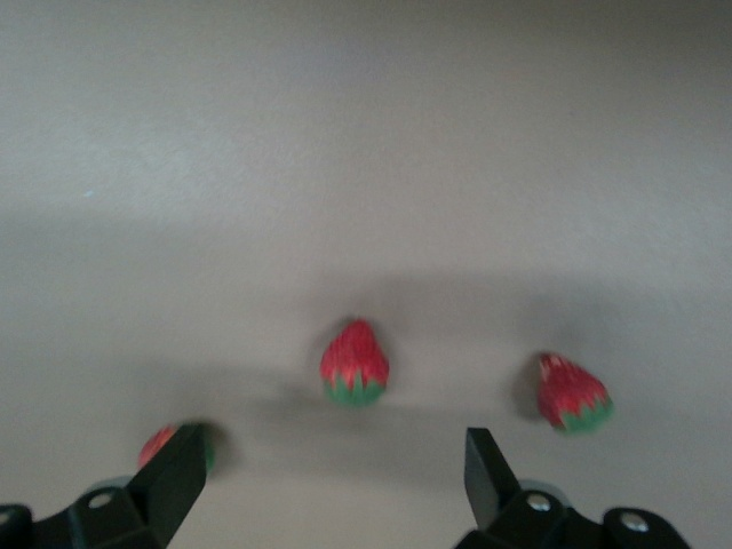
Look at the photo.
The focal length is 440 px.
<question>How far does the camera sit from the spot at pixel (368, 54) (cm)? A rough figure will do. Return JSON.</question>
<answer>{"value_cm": 20}</answer>
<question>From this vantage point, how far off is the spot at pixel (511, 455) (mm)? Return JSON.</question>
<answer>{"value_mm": 223}</answer>
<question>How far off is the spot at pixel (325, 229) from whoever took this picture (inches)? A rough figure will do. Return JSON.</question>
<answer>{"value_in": 8}</answer>
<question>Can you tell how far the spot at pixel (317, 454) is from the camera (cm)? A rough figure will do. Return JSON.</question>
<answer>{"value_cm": 22}</answer>
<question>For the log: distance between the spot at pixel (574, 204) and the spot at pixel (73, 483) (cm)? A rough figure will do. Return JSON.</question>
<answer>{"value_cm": 29}</answer>
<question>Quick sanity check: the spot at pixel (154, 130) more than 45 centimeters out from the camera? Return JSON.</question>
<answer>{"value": false}</answer>
